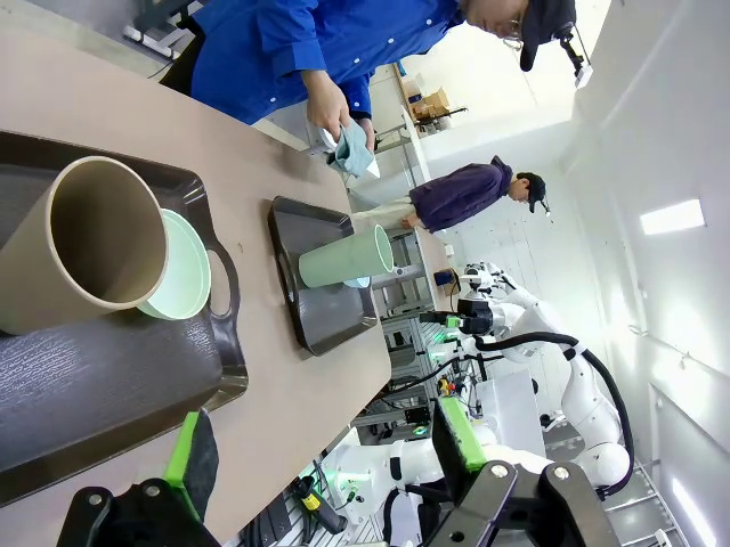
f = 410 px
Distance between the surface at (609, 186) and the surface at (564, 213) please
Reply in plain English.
Taking depth into account, the surface at (609, 186) and the surface at (564, 213) are 129.5 centimetres apart.
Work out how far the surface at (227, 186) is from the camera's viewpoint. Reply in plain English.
The depth at the surface at (227, 186) is 60.1 centimetres.
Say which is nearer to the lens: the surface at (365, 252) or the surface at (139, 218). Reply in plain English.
The surface at (365, 252) and the surface at (139, 218) differ in depth, and the closer of them is the surface at (139, 218).
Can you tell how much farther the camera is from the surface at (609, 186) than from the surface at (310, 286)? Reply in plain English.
From the viewpoint, the surface at (609, 186) is farther than the surface at (310, 286) by approximately 255.5 centimetres.
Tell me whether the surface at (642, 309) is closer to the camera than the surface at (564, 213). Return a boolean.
true
